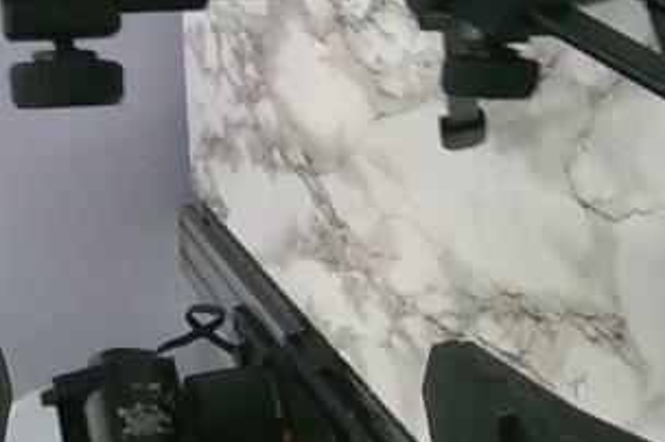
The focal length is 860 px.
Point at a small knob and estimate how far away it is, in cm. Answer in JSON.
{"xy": [66, 77], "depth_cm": 15.7}
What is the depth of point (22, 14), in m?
0.150
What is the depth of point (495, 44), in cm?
17.2
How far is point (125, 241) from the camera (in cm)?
81.1
